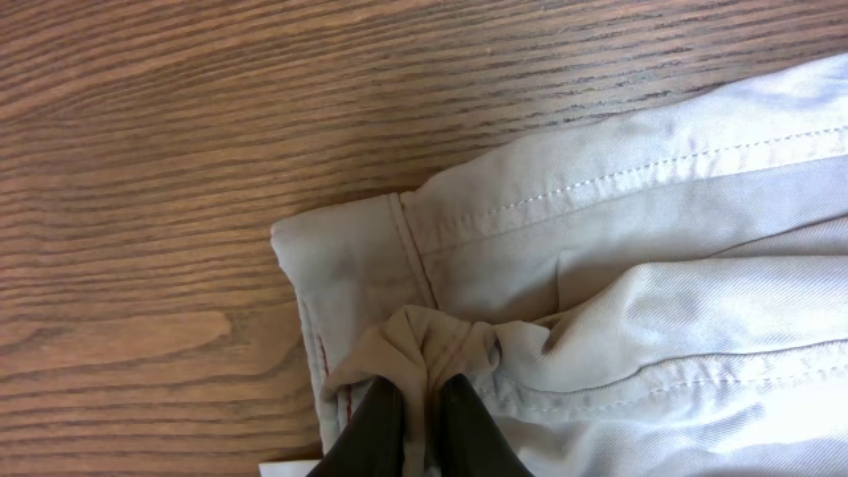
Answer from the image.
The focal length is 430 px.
to reach the cloth at column 604, row 270 do the jaws go right? (yes/no)
Answer: Yes.
How much further along its pointing direction must the tool tip go to reach the level of the cloth at column 604, row 270 (millimeters)?
Answer: Roughly 44 mm.
